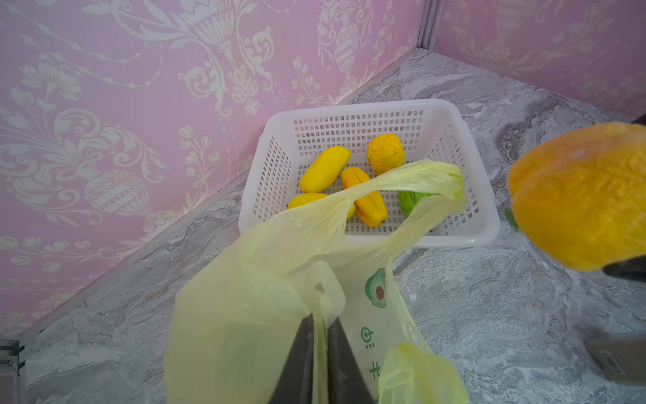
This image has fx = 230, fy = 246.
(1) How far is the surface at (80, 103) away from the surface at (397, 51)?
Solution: 73.8 cm
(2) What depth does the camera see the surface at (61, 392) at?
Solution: 34.8 cm
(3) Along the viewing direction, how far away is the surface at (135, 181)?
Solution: 40.8 cm
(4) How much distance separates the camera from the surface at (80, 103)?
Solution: 30.8 cm
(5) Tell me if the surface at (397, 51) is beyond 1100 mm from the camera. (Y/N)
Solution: N
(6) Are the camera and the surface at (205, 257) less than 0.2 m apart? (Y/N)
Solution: N
